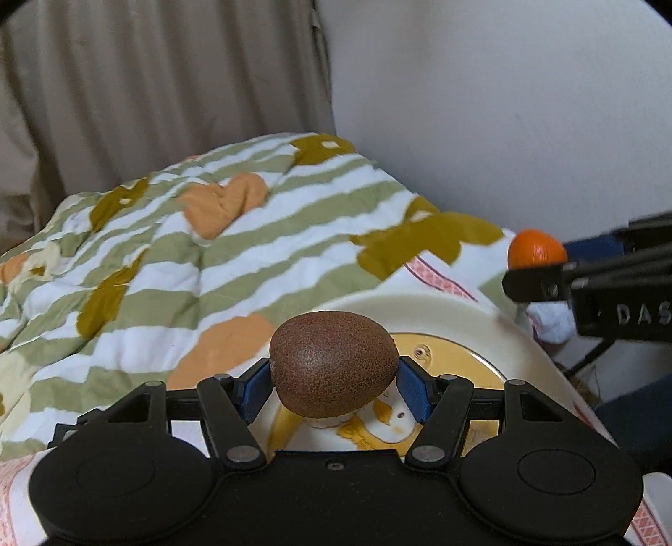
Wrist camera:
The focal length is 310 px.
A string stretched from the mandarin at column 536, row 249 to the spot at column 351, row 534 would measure 154 mm.
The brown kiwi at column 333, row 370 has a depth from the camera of 125 mm.
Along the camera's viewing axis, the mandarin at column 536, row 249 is 138 mm out.
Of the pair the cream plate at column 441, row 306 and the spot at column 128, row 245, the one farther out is the spot at column 128, row 245.
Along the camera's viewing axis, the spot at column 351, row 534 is 40 mm out.
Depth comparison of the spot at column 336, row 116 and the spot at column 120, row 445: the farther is the spot at column 336, row 116.
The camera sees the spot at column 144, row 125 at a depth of 869 mm.
